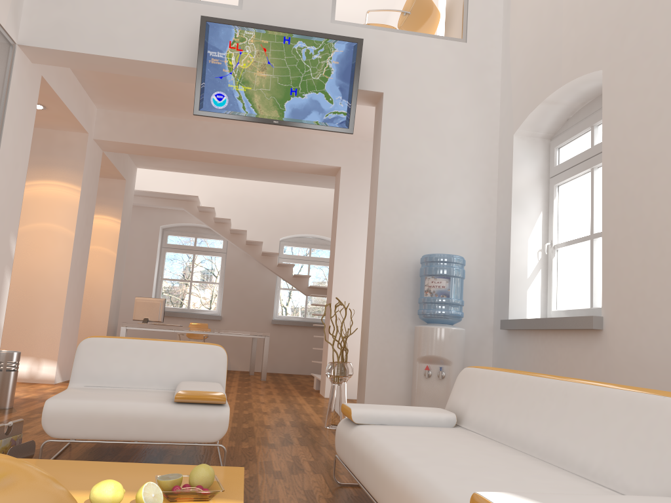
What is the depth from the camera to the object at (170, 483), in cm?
211.6
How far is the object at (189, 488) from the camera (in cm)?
207.1
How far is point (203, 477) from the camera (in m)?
2.119
